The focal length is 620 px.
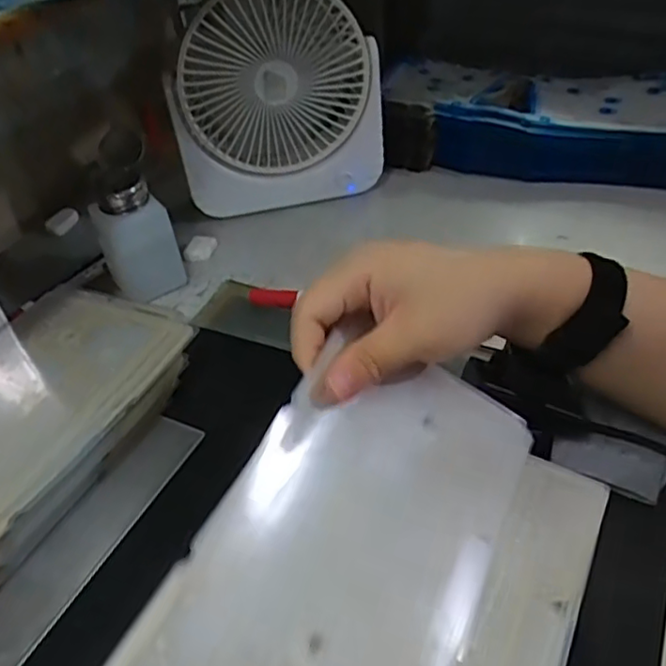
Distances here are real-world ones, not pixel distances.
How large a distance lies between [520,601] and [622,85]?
57.7 centimetres

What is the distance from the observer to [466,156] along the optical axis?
2.137ft

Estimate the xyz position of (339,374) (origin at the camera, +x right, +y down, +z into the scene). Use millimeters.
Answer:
(3, 21, 309)

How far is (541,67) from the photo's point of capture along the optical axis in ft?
2.382

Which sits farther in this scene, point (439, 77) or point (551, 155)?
point (439, 77)

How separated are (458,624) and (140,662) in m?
0.137

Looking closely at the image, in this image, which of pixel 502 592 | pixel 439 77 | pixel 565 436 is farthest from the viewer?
pixel 439 77

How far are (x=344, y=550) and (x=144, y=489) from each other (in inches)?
6.58

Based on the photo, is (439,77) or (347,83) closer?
(347,83)

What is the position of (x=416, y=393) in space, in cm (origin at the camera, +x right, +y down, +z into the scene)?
(4.6, 3.3, 34.1)

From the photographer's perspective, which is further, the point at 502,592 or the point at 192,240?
the point at 192,240

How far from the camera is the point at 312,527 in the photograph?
11.10 inches

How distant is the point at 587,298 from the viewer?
330mm

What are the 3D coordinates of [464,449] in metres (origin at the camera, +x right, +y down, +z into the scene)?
(0.071, 0.063, 0.337)

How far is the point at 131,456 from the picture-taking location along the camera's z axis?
41.4 cm

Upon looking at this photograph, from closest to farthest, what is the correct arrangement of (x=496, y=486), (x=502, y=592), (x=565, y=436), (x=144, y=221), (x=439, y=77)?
1. (x=502, y=592)
2. (x=496, y=486)
3. (x=565, y=436)
4. (x=144, y=221)
5. (x=439, y=77)

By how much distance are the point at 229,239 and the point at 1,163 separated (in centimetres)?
25.7

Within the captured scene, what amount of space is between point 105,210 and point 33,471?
0.220 metres

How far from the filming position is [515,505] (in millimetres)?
324

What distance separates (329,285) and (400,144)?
0.383 metres

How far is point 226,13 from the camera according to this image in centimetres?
49.9

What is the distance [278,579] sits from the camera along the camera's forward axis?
26.3cm

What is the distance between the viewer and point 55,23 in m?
0.315
